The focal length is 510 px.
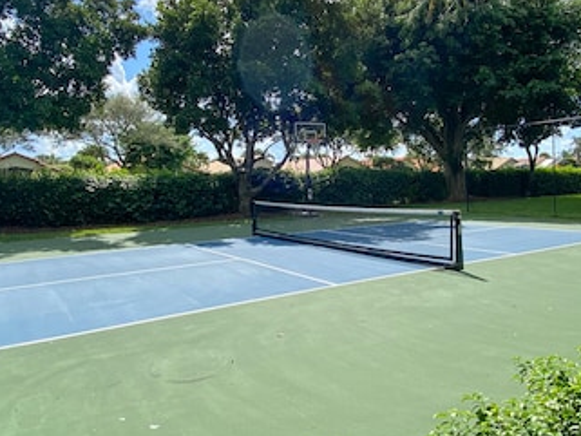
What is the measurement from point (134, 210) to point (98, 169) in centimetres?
1105

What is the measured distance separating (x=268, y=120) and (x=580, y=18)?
14730 millimetres

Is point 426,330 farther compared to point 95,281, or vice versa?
point 95,281

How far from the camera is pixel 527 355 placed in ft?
14.6

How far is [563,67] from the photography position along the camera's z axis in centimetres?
2147

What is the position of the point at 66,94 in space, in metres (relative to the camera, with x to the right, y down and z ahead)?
(-7.15, -3.96, 16.07)

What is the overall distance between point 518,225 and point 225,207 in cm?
1031

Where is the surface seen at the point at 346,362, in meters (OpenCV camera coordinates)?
(0.49, 1.26, 4.48)

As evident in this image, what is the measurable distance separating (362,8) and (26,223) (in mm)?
15993

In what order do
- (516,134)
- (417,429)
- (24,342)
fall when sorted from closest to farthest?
(417,429) → (24,342) → (516,134)

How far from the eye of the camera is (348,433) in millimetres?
3279

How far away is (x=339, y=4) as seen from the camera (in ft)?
61.1

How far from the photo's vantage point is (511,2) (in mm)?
21259

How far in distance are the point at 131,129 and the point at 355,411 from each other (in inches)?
1414

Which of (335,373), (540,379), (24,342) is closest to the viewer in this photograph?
(540,379)

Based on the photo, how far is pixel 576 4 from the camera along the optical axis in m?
21.9

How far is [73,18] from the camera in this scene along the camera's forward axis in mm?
15832

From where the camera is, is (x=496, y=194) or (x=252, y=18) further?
(x=496, y=194)

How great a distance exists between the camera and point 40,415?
12.2ft

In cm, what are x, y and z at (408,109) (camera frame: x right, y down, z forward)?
(552, -514, 2338)

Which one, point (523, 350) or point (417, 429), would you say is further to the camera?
point (523, 350)

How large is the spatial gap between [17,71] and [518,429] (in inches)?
650

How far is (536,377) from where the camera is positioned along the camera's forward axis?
7.85 ft
